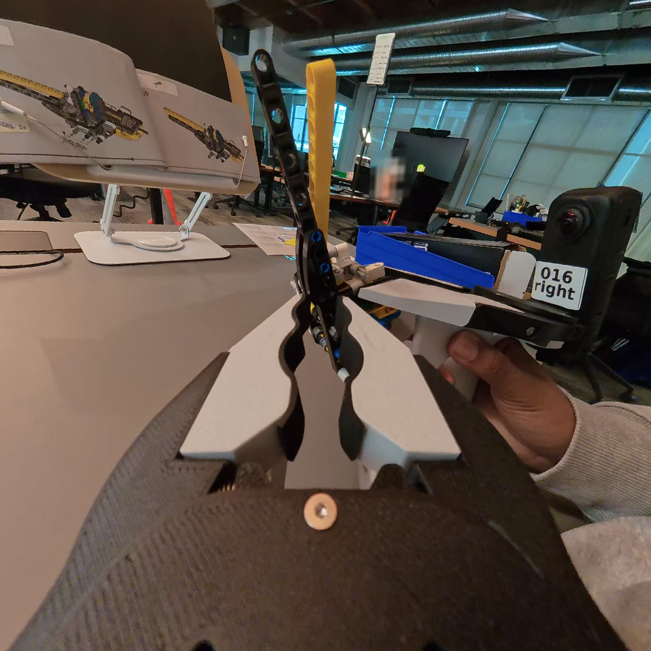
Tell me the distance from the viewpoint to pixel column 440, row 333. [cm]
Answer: About 17.1 centimetres from the camera.
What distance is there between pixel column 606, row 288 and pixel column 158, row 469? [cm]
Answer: 26.6 centimetres
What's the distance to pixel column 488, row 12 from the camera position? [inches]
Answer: Depth: 136.5 inches.
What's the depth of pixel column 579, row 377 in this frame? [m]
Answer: Approximately 1.869 metres.
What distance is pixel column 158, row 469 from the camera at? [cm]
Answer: Its depth is about 6.0 centimetres.
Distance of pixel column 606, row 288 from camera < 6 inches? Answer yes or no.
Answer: No.
